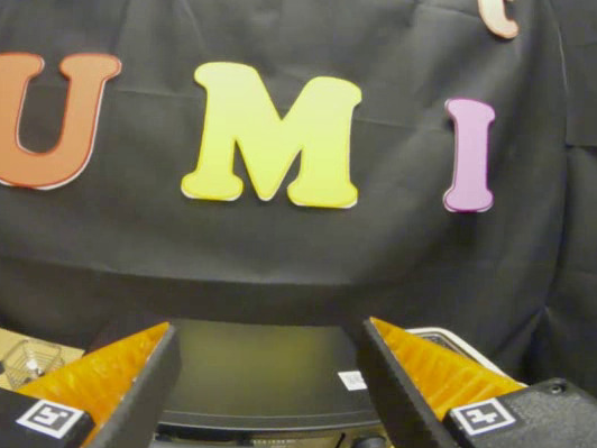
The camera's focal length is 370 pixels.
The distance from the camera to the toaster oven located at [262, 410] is 11 inches.
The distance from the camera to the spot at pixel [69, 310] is 22 inches.
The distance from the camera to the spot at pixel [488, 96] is 30 inches.
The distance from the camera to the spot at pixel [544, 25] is 32 inches.
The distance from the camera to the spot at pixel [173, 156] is 24 inches.
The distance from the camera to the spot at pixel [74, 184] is 22 inches.
